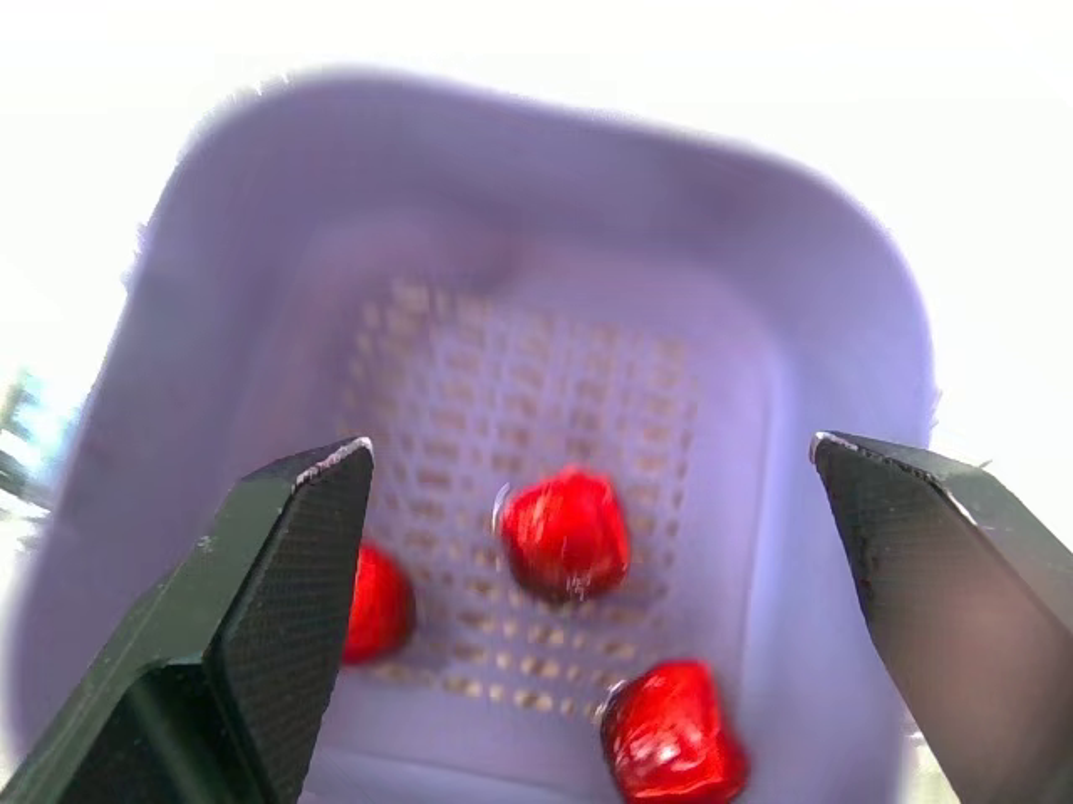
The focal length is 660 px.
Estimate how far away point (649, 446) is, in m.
0.180
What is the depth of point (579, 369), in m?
0.182
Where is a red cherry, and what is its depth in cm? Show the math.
Position in the image: (673, 749)
Edge pixels: (610, 769), (725, 719)
Span in pixels = √((725 - 610)² + (769 - 719)²) = 125 px
True span ≈ 2.9 cm
Depth = focal length · true span / span in pixels = 660 · 2.9 / 125 = 15.3 cm
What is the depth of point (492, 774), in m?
0.161
